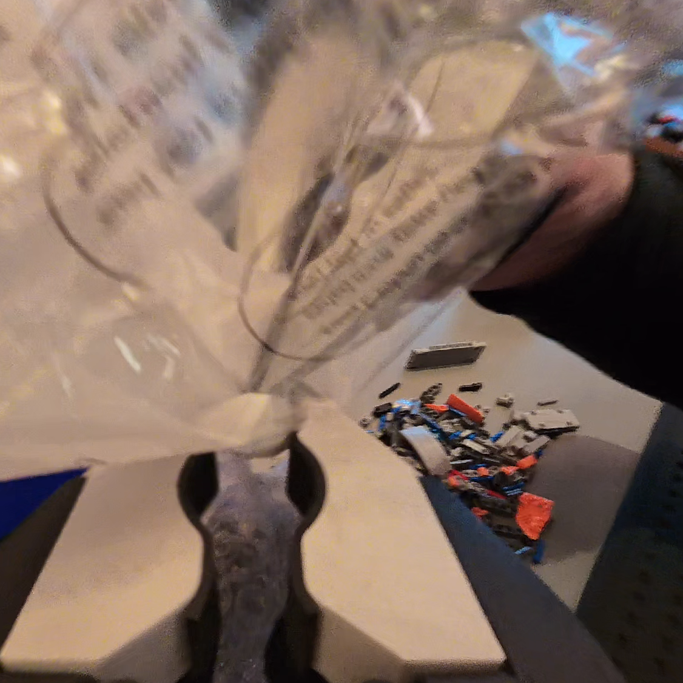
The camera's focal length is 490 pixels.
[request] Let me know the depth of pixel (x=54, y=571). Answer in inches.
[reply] 2.5 inches
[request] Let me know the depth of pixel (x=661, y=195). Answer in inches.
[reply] 10.1 inches
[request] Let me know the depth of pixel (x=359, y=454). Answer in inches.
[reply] 3.9 inches
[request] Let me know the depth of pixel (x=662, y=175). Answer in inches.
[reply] 10.2 inches
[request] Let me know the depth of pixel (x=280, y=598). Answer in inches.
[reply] 5.0 inches
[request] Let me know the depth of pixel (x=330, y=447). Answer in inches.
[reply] 4.0 inches
